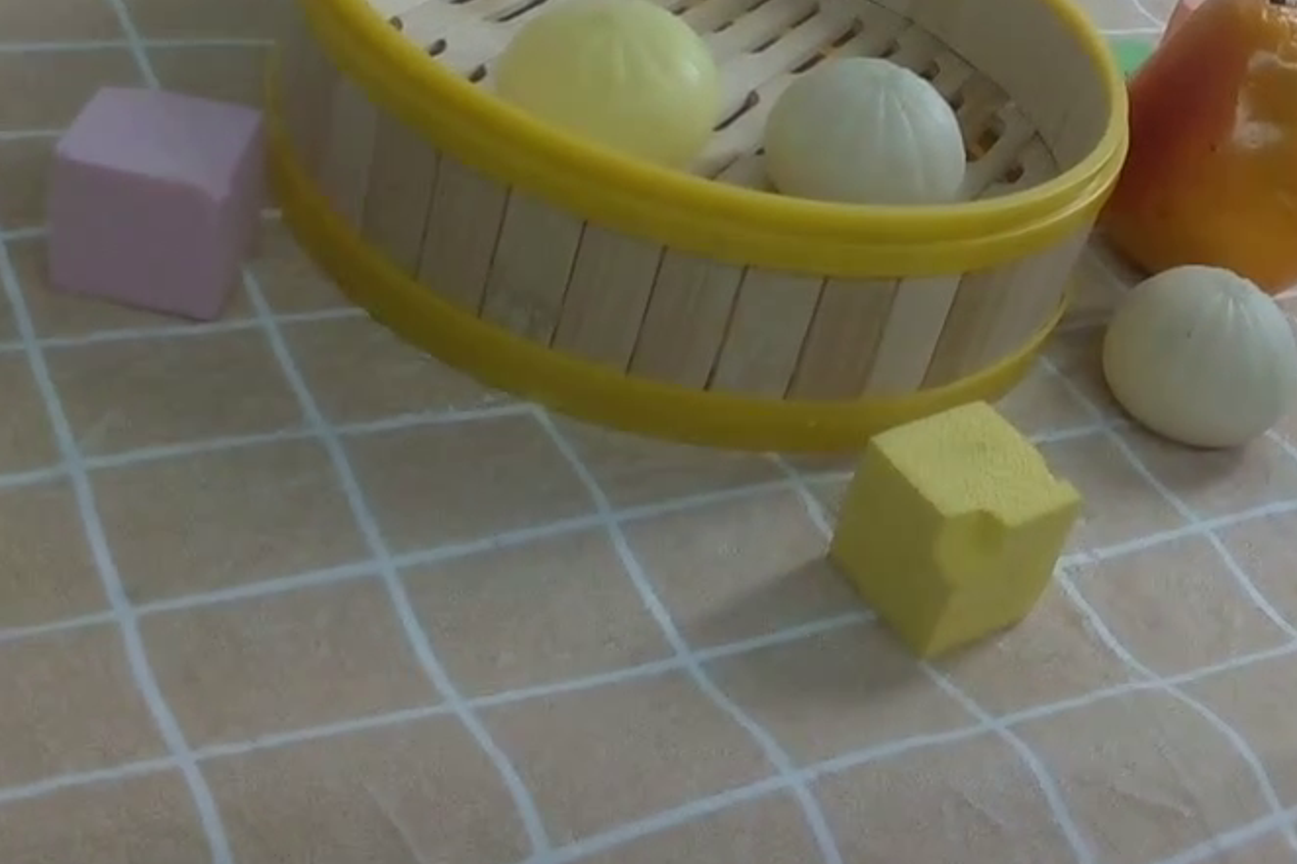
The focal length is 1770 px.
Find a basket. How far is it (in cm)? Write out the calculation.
Pixel: (712, 312)
Edges: (291, 11), (1083, 248)
Size in the image = √((1083 − 291)² + (248 − 11)²) = 827 px
Physical size ≈ 19.5 cm
Depth = focal length × physical size / size in the image = 1770 × 19.5 / 827 = 41.7 cm
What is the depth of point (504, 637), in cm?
33.9
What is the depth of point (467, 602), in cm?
34.3
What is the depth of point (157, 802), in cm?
28.5
